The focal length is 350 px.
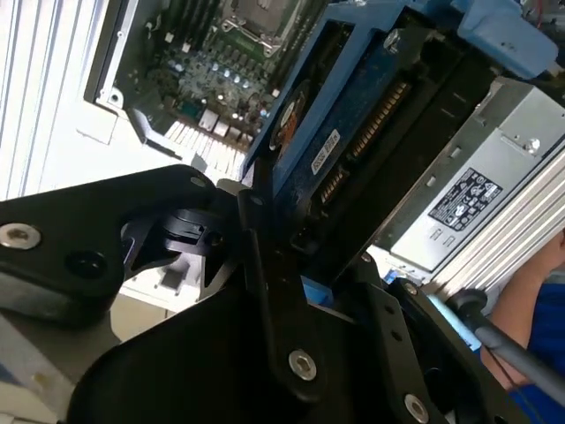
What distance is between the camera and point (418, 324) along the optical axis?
108 mm

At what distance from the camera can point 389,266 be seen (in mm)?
413

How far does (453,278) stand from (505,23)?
65.4 cm

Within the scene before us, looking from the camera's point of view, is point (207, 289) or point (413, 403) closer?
point (413, 403)

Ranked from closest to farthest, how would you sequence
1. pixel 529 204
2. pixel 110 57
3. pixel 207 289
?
pixel 207 289
pixel 110 57
pixel 529 204

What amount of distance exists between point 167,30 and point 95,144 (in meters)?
0.18

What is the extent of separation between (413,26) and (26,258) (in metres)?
0.11

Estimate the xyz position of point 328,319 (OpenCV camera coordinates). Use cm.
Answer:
(1.3, 2.9, 9.3)

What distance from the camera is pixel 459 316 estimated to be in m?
0.66

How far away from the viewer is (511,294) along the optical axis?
827 millimetres

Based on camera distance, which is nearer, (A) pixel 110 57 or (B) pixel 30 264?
(B) pixel 30 264

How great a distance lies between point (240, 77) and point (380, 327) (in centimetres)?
41.4

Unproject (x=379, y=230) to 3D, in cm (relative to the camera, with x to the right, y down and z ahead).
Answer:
(3.0, 0.6, 10.8)

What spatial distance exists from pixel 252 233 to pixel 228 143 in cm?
37.6

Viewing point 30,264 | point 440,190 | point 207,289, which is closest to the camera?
point 30,264

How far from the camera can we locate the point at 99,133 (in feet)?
1.05

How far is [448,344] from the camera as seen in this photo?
0.324ft

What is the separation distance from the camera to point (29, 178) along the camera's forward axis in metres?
0.53

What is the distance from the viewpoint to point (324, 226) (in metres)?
0.11

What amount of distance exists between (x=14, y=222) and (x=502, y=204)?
0.42 m

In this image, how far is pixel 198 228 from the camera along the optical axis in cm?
10.9

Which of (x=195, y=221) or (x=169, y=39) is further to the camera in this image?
(x=169, y=39)

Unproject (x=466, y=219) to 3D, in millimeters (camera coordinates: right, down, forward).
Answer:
(204, 10, 382)
